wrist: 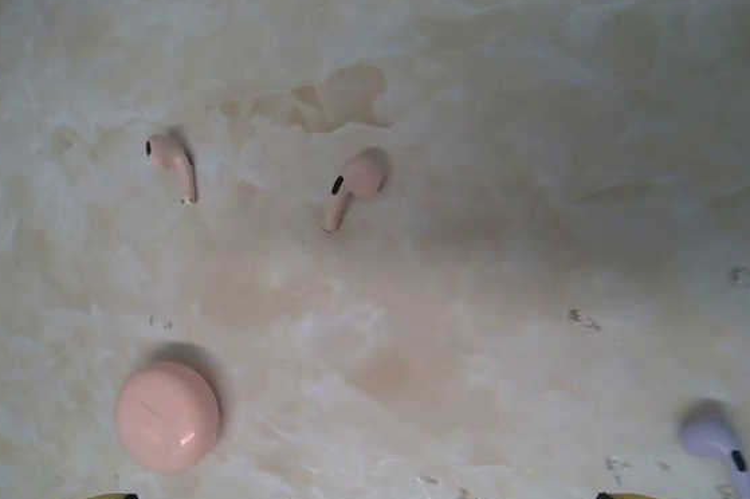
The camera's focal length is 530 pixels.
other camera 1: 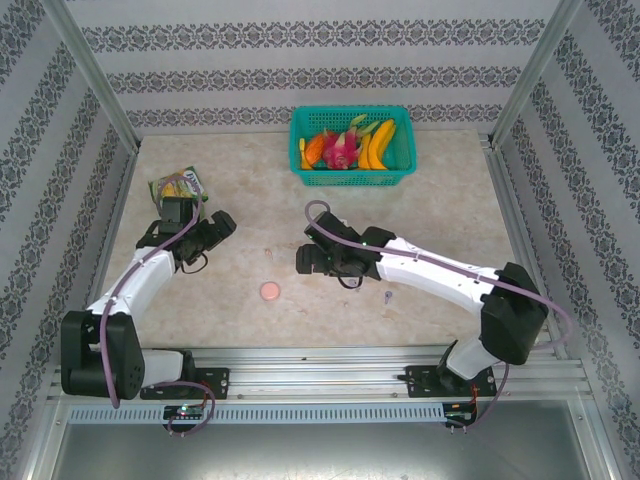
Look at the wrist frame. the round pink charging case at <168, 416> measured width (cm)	4.7
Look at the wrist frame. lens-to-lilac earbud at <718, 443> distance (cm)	17.1
